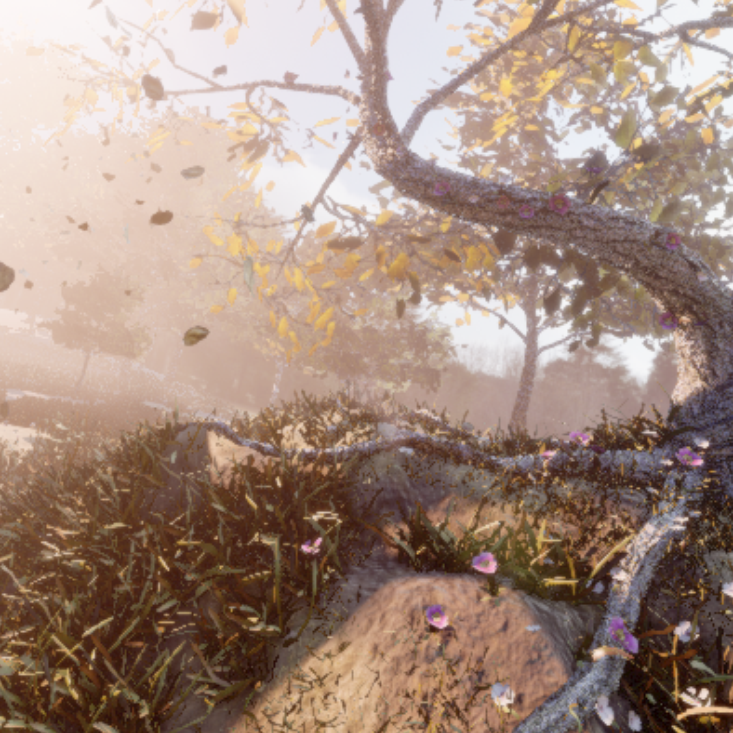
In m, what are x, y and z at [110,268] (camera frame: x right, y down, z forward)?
(-22.62, -8.60, 49.11)

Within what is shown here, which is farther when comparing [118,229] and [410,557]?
[118,229]

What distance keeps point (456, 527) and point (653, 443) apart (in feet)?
15.8

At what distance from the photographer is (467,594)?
8.29m

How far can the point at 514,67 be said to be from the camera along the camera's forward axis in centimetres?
2124

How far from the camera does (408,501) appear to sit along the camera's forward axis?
10909 millimetres

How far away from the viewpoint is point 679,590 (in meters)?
8.28

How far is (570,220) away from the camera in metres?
12.5

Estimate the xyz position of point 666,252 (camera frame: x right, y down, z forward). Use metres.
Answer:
(5.91, -2.39, 12.76)

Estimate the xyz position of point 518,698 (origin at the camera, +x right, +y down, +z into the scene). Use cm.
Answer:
(154, 350, 714)

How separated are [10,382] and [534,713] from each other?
40.2 m

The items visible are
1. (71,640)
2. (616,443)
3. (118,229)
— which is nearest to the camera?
(71,640)

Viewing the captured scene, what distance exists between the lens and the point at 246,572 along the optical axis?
8830mm

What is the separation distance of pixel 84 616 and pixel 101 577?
67cm

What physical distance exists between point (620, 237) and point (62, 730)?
1249 cm

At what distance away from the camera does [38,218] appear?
62.4 meters

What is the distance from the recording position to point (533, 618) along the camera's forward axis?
7.92 m

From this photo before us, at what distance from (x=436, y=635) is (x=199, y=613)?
3.48 m

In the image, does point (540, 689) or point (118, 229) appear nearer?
point (540, 689)

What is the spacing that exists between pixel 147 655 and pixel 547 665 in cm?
520

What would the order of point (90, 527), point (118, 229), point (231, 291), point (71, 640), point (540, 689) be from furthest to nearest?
point (118, 229) → point (231, 291) → point (90, 527) → point (71, 640) → point (540, 689)

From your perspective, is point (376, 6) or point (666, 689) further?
point (376, 6)

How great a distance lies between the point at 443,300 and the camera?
40.9 meters
